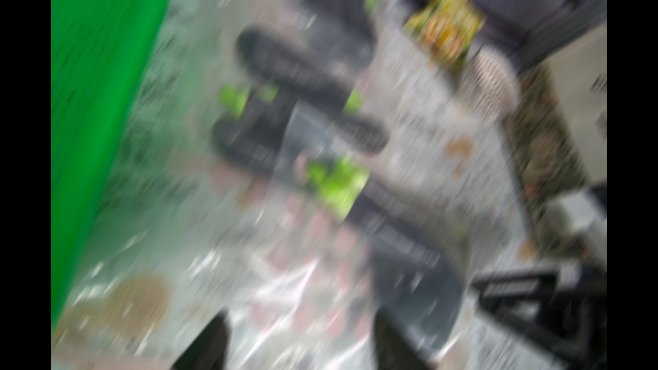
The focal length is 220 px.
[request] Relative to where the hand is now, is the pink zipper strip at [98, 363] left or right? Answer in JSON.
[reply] {"estimate": "left"}
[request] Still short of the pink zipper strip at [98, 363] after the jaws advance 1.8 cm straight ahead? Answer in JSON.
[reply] {"estimate": true}
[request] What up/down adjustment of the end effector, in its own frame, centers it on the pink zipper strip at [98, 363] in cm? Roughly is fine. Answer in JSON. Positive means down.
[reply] {"down_cm": 9}
